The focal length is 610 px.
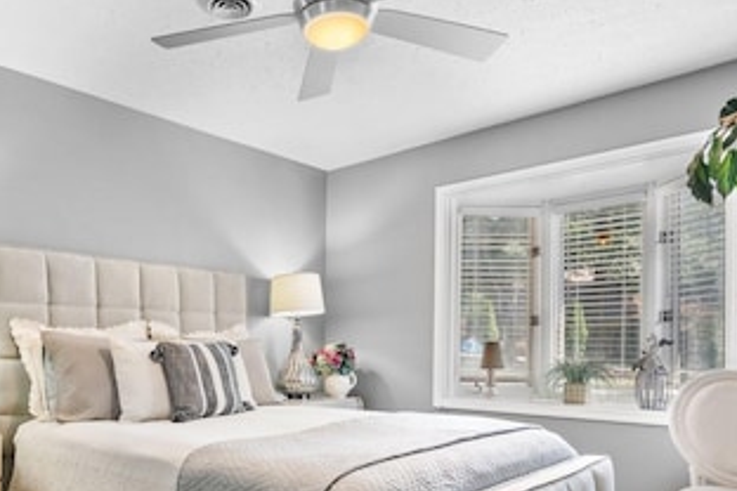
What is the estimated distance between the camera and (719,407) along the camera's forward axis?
10.5ft

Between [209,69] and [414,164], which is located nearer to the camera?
[209,69]

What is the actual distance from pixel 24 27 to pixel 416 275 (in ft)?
9.43

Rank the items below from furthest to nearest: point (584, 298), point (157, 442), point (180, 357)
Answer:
point (584, 298)
point (180, 357)
point (157, 442)

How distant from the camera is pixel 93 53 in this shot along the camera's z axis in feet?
9.88

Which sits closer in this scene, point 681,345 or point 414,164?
point 681,345

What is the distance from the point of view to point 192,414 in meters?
2.70

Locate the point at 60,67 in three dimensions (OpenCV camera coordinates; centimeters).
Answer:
(-161, -91, 313)

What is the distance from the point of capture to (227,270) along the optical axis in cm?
422

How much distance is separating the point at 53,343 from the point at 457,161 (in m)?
2.90

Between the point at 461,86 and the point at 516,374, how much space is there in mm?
1891

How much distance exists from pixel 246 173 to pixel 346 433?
2605 mm

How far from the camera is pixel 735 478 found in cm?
308

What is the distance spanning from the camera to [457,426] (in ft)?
8.35

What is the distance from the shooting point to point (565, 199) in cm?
431

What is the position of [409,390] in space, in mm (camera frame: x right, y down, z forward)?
(273, 1066, 4434)

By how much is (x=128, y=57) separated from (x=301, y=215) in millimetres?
2059

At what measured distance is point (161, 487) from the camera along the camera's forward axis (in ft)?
6.19

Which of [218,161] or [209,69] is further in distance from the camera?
[218,161]

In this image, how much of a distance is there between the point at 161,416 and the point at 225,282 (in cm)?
145

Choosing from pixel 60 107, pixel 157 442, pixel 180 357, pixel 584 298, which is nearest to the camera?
pixel 157 442

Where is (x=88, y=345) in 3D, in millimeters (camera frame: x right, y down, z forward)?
(-1346, 476, 2729)

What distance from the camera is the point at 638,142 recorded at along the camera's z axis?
380 cm
